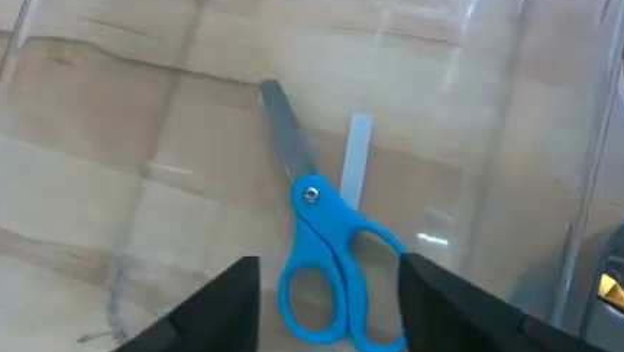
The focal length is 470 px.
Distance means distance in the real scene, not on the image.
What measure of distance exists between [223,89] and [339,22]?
0.206 ft

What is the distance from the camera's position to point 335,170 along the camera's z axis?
0.211 m

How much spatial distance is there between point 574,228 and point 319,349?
115 millimetres

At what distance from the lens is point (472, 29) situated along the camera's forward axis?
21.6 cm

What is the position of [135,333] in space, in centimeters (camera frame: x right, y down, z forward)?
(-8.0, 7.2, 20.7)

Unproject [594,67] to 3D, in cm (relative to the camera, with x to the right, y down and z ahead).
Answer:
(11.9, -4.6, 20.5)

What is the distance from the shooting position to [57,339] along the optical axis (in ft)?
0.698

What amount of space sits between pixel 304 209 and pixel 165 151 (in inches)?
3.03

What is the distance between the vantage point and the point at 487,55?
212mm

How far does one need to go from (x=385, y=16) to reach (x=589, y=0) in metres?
0.087

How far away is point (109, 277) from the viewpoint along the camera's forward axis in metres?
0.216

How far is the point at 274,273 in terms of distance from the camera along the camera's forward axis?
205 millimetres

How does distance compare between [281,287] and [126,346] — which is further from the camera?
[281,287]

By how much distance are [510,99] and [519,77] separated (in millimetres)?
10

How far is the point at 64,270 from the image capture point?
8.65 inches

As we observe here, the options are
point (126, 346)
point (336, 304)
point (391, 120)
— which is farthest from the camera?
point (391, 120)

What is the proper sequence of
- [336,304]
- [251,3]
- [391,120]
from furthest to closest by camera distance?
[251,3], [391,120], [336,304]

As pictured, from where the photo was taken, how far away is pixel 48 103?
0.240 metres

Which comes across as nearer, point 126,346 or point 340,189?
point 126,346

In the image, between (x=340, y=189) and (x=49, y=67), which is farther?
(x=49, y=67)

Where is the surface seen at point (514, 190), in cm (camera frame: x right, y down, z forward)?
(8.4, 0.6, 19.9)

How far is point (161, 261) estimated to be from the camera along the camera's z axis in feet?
0.698

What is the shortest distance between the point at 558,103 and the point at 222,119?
14.7 centimetres
